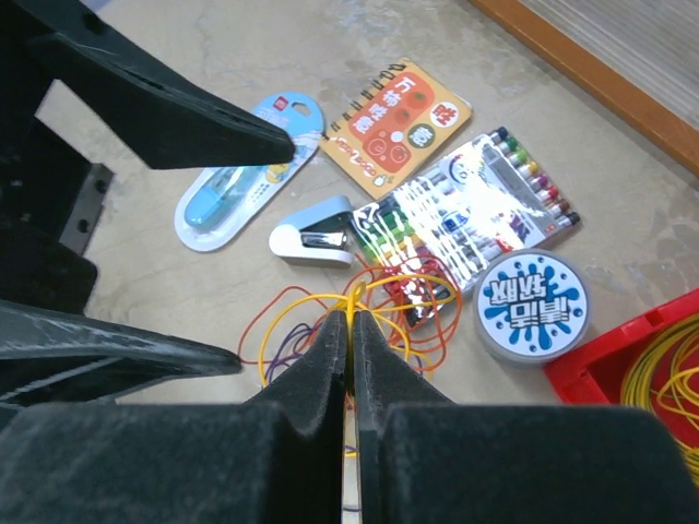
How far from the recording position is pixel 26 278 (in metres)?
0.169

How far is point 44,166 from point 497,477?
0.211 metres

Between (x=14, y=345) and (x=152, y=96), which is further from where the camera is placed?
(x=152, y=96)

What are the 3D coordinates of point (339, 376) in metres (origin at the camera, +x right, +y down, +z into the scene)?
(-0.002, 0.022, 0.092)

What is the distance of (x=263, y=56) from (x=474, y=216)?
0.861ft

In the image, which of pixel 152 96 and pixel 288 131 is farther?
pixel 288 131

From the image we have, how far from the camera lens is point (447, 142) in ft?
1.244

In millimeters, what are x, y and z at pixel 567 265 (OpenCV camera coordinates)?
(122, 2, 264)

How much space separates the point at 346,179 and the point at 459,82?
4.84 inches

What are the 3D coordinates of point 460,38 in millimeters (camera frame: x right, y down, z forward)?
(94, -190, 403)

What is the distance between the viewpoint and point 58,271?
18.1 cm

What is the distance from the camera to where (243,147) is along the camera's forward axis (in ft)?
0.628

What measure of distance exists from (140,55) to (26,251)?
8.2 cm

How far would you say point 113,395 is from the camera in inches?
6.59

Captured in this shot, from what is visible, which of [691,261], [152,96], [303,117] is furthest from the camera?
[303,117]

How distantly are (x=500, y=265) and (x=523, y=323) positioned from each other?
0.117ft

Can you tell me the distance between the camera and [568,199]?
343 millimetres

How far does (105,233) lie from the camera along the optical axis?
0.450 meters

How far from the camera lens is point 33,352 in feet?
0.428

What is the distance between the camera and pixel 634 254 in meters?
0.321

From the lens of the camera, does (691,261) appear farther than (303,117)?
No

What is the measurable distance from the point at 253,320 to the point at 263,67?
241 millimetres

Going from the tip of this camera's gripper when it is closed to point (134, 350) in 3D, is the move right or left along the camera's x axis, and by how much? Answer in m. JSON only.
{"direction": "left", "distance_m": 0.063}

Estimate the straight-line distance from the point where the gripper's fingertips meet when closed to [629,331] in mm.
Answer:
171

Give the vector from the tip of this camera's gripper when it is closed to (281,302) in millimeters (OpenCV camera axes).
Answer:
(-55, 15, 232)

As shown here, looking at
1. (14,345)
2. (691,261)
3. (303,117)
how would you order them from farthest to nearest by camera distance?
(303,117) > (691,261) > (14,345)

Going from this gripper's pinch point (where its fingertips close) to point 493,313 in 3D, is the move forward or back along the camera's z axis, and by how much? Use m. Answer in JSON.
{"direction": "forward", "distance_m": 0.119}
